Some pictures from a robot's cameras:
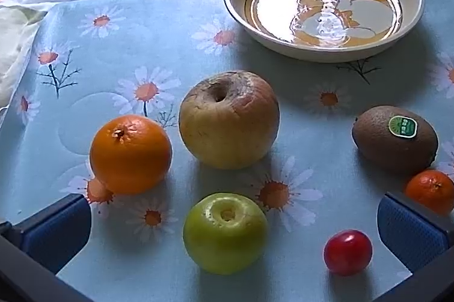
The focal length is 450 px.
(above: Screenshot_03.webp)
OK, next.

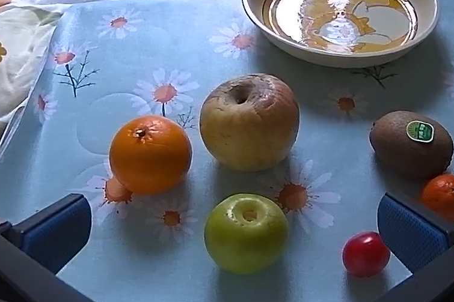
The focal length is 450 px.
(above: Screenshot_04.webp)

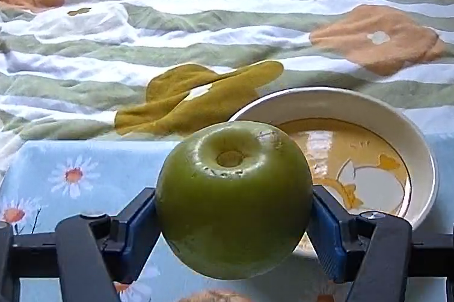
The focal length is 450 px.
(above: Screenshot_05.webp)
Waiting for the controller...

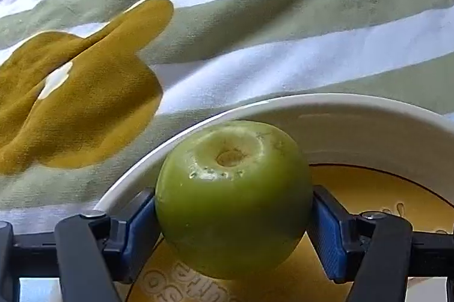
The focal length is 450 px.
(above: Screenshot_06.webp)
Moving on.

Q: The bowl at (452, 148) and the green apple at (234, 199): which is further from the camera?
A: bowl
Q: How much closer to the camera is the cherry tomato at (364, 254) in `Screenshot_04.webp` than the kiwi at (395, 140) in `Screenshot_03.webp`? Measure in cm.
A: 4.2
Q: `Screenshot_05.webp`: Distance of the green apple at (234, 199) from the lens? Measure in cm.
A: 11.8
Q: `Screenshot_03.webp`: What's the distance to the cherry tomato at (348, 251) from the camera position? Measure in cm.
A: 25.7
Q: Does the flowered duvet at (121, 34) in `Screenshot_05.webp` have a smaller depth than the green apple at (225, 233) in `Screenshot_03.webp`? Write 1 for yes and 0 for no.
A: 0
